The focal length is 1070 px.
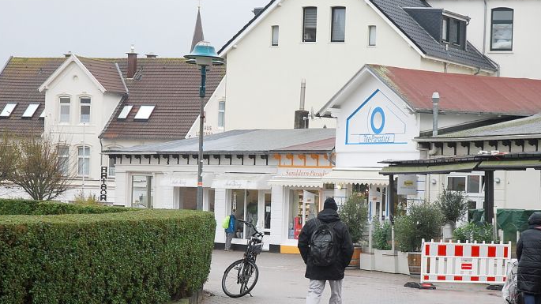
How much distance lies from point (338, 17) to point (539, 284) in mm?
32592

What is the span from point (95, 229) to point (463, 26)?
3871cm

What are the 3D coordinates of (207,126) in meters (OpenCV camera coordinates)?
(-3.40, -1.36, 57.78)

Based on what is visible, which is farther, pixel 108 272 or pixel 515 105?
pixel 515 105

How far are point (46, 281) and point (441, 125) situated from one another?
22511mm

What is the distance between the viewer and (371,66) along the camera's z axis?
3278 centimetres

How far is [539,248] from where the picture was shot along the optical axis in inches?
592

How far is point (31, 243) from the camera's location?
10555 millimetres

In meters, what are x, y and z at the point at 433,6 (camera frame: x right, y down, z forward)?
(7.94, -7.06, 51.84)

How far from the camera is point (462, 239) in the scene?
2438 centimetres

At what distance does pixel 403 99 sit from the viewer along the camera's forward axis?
3159 cm

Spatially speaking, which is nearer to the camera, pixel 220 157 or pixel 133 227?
pixel 133 227

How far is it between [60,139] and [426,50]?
25.0m

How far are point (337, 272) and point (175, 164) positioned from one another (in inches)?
1083

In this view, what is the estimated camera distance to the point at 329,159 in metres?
35.9

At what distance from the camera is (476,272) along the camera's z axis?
73.9 feet

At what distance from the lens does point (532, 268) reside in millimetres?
15081

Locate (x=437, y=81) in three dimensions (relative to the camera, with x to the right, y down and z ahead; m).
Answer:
(5.37, -2.26, 34.20)

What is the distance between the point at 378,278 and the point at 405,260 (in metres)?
1.40

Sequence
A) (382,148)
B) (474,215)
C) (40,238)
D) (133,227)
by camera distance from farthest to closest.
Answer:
1. (382,148)
2. (474,215)
3. (133,227)
4. (40,238)

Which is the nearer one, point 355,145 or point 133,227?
point 133,227

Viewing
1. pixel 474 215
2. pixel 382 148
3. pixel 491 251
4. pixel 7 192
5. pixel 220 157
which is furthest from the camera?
pixel 7 192

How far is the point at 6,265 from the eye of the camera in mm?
10127
